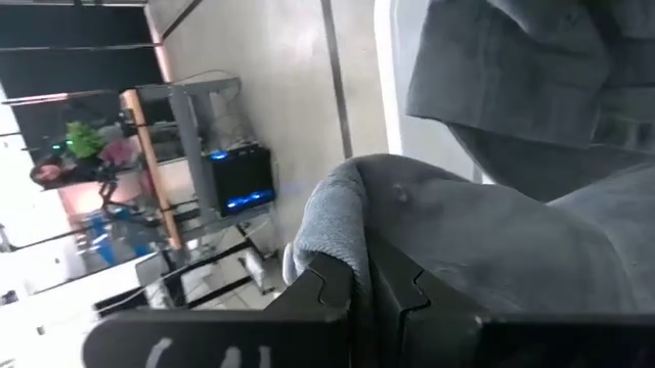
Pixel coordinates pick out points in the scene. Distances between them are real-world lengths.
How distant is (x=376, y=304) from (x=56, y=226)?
4230 mm

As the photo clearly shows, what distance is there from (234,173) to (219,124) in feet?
1.954

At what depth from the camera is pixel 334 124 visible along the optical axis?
74.81 inches

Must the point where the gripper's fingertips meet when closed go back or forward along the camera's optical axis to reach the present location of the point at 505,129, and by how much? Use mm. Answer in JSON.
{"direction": "forward", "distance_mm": 84}

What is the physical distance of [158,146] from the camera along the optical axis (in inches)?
104.12

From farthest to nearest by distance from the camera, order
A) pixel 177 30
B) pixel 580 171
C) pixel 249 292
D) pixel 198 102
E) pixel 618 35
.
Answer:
pixel 249 292 > pixel 177 30 > pixel 198 102 > pixel 580 171 > pixel 618 35

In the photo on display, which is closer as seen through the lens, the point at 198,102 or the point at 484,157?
the point at 484,157

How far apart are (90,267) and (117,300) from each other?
97.02 inches

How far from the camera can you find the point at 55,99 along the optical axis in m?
3.804

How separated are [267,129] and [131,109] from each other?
955 millimetres

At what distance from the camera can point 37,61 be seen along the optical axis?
3.713 meters

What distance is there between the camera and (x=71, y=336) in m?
4.507

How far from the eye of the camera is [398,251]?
3.38 inches

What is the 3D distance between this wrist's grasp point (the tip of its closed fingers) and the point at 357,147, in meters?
1.706

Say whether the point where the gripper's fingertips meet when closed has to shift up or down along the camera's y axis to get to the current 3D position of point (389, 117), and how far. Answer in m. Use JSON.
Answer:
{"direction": "up", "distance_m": 0.062}

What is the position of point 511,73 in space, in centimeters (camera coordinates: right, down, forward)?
(10.2, -6.4, 18.5)

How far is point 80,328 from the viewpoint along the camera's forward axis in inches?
179.76

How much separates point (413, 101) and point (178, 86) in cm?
266.4

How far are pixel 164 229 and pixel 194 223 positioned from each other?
0.247m

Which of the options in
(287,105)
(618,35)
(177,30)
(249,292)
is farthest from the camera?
(249,292)

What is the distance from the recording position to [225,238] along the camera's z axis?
3.749m

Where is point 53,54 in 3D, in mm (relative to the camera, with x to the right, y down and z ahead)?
(-3181, -1525, 3780)

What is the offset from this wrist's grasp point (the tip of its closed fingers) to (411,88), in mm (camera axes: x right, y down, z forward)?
(39, -78, 87)

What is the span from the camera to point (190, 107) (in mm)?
2533

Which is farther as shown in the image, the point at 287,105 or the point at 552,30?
the point at 287,105

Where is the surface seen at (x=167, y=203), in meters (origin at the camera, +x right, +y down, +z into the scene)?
(-1.244, 0.132, 2.531)

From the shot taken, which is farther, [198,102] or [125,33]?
[125,33]
